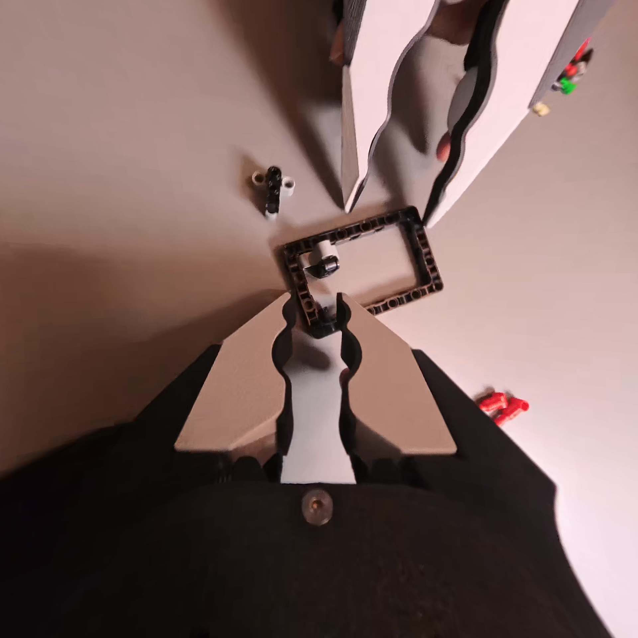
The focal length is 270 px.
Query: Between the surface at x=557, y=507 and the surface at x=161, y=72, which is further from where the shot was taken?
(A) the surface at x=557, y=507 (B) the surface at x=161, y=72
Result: A
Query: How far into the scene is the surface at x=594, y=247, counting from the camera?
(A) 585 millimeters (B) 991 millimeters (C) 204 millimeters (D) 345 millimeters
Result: C
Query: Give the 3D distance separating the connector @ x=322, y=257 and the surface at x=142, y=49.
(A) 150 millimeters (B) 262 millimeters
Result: A
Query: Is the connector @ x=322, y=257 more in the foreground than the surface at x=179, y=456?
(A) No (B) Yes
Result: A
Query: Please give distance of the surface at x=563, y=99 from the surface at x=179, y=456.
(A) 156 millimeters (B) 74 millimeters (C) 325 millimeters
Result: C
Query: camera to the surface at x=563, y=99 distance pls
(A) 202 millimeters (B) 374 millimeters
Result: A
